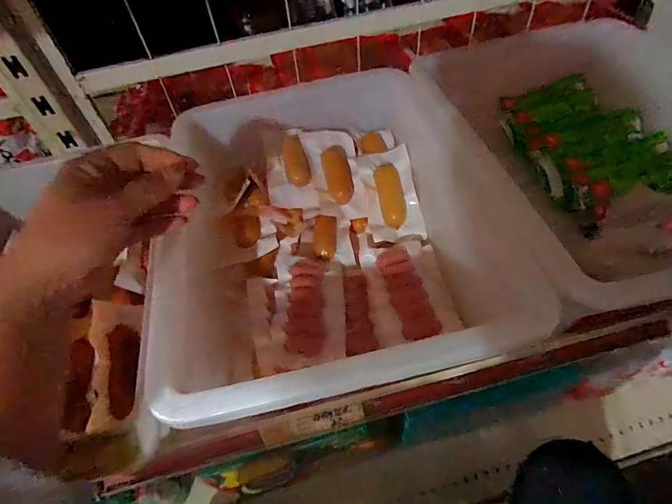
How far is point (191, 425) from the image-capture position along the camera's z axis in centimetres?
25.4

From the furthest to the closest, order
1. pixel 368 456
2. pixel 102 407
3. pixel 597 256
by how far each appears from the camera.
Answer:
pixel 368 456
pixel 597 256
pixel 102 407

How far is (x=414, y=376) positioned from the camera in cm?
34.5

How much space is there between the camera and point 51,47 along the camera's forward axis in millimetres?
388

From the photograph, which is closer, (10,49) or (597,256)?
(597,256)

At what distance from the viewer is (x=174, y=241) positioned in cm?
33.6

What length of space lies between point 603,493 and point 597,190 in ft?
1.251

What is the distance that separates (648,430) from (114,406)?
86.7cm

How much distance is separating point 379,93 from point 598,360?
22.13 inches

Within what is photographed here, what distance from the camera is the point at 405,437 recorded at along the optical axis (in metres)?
0.736

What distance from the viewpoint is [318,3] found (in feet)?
5.084

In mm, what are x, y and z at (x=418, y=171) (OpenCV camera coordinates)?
(88, -86, 421)

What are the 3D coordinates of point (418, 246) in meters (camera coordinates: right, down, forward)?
(0.084, -0.006, 0.401)

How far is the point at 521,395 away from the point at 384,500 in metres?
0.310

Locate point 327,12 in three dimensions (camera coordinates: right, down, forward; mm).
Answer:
(-35, -948, 1567)

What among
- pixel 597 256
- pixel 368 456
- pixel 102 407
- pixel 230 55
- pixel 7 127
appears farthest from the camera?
pixel 368 456

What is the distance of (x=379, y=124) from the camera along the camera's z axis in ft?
1.605

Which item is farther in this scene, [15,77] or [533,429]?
[533,429]

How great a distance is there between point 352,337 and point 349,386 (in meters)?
0.041

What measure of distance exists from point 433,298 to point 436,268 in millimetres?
39

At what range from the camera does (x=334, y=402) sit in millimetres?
334

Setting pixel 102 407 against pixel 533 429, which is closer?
pixel 102 407

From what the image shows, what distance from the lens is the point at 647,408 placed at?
71.8 centimetres
